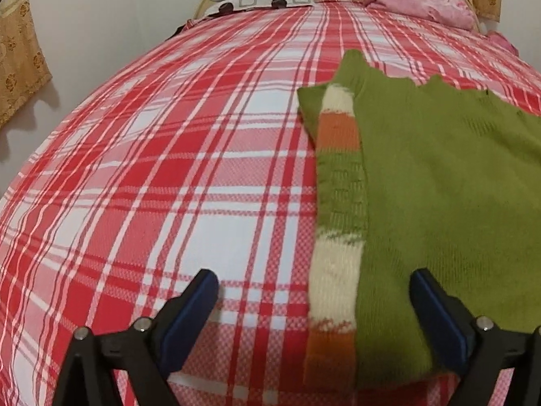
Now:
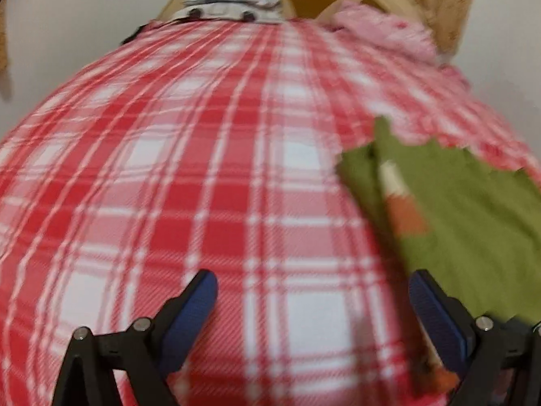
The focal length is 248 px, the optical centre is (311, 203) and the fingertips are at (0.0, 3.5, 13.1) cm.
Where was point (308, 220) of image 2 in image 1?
[250, 152]
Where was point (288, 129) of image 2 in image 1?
[265, 82]
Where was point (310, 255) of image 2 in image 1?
[238, 182]
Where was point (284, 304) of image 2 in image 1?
[194, 224]
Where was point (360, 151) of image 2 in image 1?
[317, 88]
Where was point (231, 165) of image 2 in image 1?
[201, 117]
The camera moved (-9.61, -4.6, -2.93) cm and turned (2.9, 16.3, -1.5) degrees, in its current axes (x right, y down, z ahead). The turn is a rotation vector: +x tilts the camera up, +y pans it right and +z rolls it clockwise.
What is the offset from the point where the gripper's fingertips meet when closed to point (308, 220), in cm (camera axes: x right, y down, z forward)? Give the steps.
Match in image 1: (250, 152)
Lens distortion: small
Corrected for the turn = (250, 152) rotated by (-2.9, -16.3, 1.5) degrees = (170, 157)
Shift in x = 170 - 308 = -138 px
Pixels from centre = 170 - 311 = -141 px
Depth = (focal length · move right - pixels from centre · move ahead) / shift = (248 · (-9.61) - (-141) · (-2.93)) / (-138) = (-2383.28 - 413.13) / (-138) = -2796.41 / (-138) = 20.3 cm
Right of the camera = (x - centre x) · depth / focal length = (308 - 311) · 20.3 / 248 = -0.2 cm
Down from the camera = (y - centre y) · depth / focal length = (220 - 203) · 20.3 / 248 = 1.4 cm
From the fingertips = (right, down, depth) - fingertips = (-0.2, 1.4, 20.3) - (0.0, 3.5, 13.1) = (-0.2, -2.1, 7.2) cm
Would closing now pinch that exact spot? no
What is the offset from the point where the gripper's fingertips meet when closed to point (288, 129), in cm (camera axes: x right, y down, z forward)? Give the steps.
Match in image 1: (265, 82)
Lens distortion: noticeable, but triangulation still works here
Corrected for the turn = (265, 82) rotated by (-2.9, -16.3, 1.5) degrees = (191, 84)
Shift in x = 191 - 288 = -97 px
Pixels from centre = 191 - 311 = -120 px
Depth = (focal length · move right - pixels from centre · move ahead) / shift = (248 · (-9.61) - (-120) · (-2.93)) / (-97) = (-2383.28 - 351.6) / (-97) = -2734.88 / (-97) = 28.2 cm
Right of the camera ≈ -2.6 cm
Down from the camera ≈ -8.7 cm
From the fingertips = (right, down, depth) - fingertips = (-2.6, -8.7, 28.2) - (0.0, 3.5, 13.1) = (-2.6, -12.2, 15.1) cm
Would closing now pinch that exact spot? no
